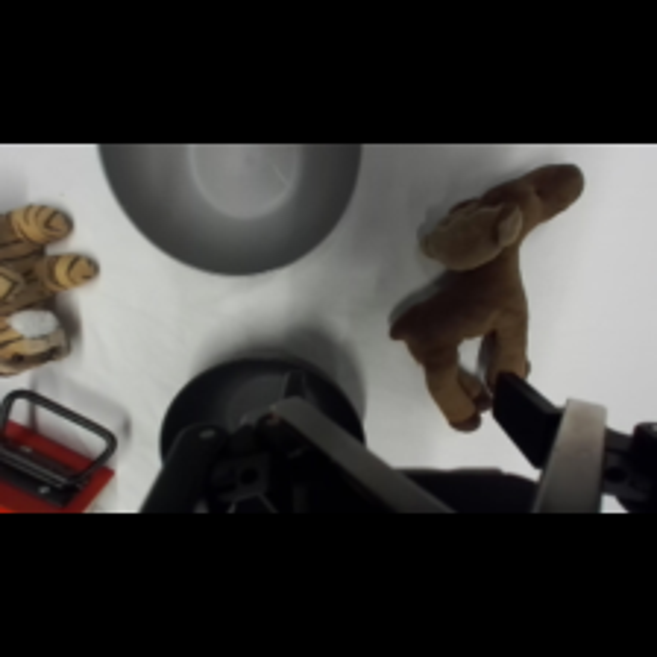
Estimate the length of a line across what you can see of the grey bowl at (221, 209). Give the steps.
Actual size ≈ 15.5 cm
Opposite edges: (124, 209), (344, 209)
Apparent size = 344 − 124 = 220 px
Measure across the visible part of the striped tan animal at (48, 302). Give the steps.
Actual size ≈ 12.2 cm
Opposite edges: (48, 209), (48, 359)
Apparent size = 359 − 209 = 150 px
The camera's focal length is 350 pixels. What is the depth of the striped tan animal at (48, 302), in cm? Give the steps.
Distance = focal length × actual size ÷ apparent size = 350 × 12.2 ÷ 150 = 28.5 cm
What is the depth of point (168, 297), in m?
0.324
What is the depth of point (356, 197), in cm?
30.2
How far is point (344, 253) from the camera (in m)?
0.315
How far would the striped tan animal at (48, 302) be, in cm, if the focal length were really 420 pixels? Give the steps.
Distance = focal length × actual size ÷ apparent size = 420 × 12.2 ÷ 150 = 34.2 cm
